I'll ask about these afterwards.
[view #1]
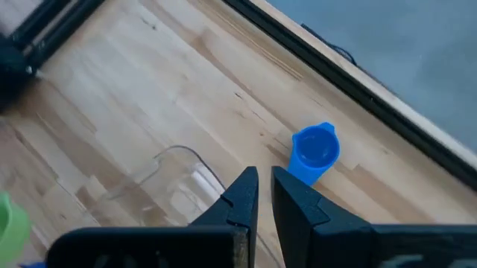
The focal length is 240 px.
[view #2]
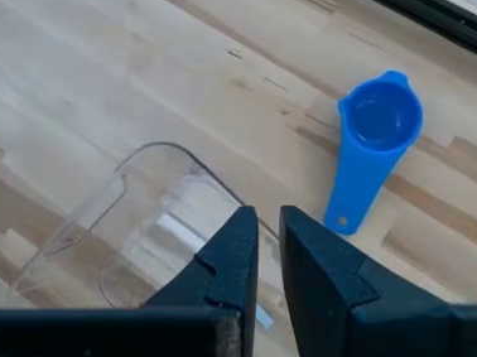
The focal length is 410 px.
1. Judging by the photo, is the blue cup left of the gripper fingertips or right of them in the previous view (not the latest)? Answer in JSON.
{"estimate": "right"}
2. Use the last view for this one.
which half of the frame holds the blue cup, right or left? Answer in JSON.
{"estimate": "right"}
